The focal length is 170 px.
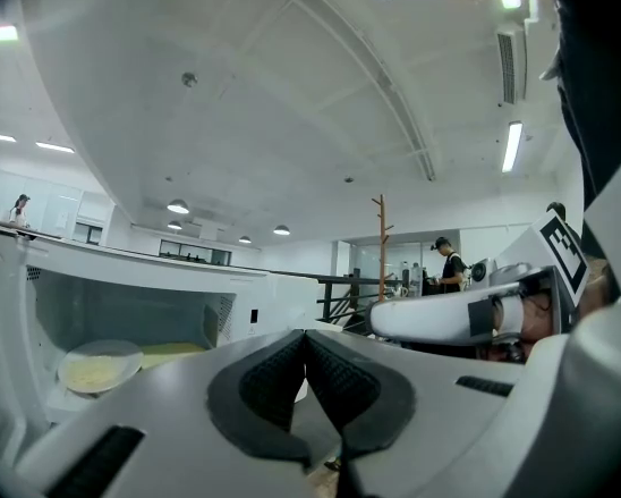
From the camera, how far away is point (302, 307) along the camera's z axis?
28.0 centimetres

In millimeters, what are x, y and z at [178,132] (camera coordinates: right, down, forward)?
(-2446, -2211, 2342)

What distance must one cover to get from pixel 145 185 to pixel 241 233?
3.505 metres

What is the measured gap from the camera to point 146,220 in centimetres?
426.1

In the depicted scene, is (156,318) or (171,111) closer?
(156,318)

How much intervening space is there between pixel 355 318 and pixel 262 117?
182.17 inches

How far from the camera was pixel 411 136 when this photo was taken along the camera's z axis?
245.1 centimetres

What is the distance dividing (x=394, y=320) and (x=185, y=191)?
18.914 feet

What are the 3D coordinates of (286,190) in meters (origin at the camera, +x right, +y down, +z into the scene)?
(-0.678, -1.667, 4.663)

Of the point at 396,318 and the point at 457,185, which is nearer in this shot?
the point at 396,318

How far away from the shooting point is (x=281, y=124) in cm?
261.0

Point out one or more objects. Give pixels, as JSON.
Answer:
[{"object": "round plate", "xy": [101, 364]}]

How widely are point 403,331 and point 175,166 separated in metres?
4.914

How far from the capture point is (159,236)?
15.174 feet

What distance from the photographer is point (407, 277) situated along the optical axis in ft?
12.210

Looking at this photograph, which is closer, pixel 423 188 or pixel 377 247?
pixel 423 188

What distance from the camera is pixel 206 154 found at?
3.084 metres

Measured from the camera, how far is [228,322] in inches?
9.51
